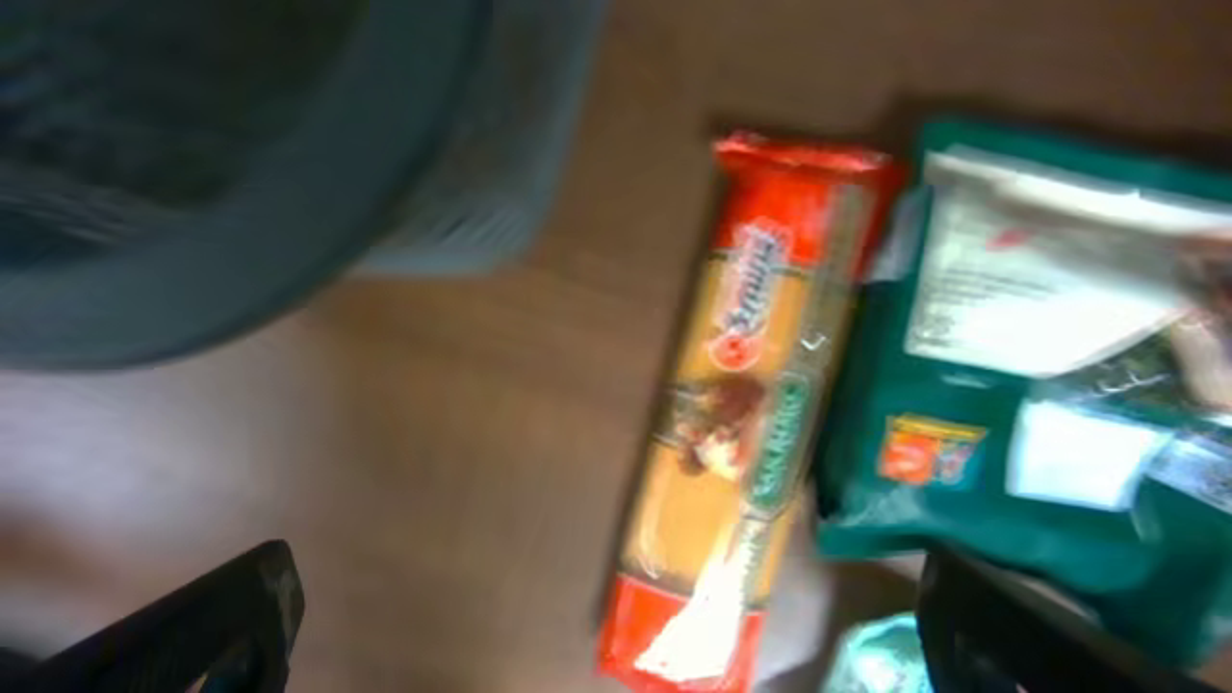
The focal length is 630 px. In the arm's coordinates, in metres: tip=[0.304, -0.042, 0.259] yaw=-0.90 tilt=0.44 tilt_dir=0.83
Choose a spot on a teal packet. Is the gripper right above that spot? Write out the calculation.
Teal packet: at (1025, 443)
Spot straight below the gripper: (647, 407)
Error right in the picture ≈ 0.179 m
Error up in the picture ≈ -0.009 m
Picture right, in the arm's axes = (cos(yaw), sin(yaw)) = (cos(-0.90), sin(-0.90)) = (0.622, -0.783)
Picture up, in the arm's axes = (-sin(yaw), cos(yaw)) = (0.783, 0.622)
Move = error right * picture right + error up * picture up = 0.179 * (0.622, -0.783) + (-0.009) * (0.783, 0.622) = (0.104, -0.146) m
New position = tip + move = (0.304, -0.042) + (0.104, -0.146) = (0.408, -0.188) m
Length of the move = sqrt(0.104^2 + (-0.146)^2) = 0.179 m
Lined up (within 0.02 m)? 0.179 >= 0.02, so no
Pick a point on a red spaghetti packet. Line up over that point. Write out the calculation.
Red spaghetti packet: at (811, 191)
Spot straight below the gripper: (647, 407)
Error right in the picture ≈ 0.086 m
Error up in the picture ≈ 0.117 m
Picture right, in the arm's axes = (cos(yaw), sin(yaw)) = (cos(-0.90), sin(-0.90)) = (0.622, -0.783)
Picture up, in the arm's axes = (-sin(yaw), cos(yaw)) = (0.783, 0.622)
Move = error right * picture right + error up * picture up = 0.086 * (0.622, -0.783) + 0.117 * (0.783, 0.622) = (0.145, 0.005) m
New position = tip + move = (0.304, -0.042) + (0.145, 0.005) = (0.449, -0.037) m
Length of the move = sqrt(0.145^2 + 0.005^2) = 0.145 m
Lined up before moving (within 0.02 m)? 0.145 >= 0.02, so no
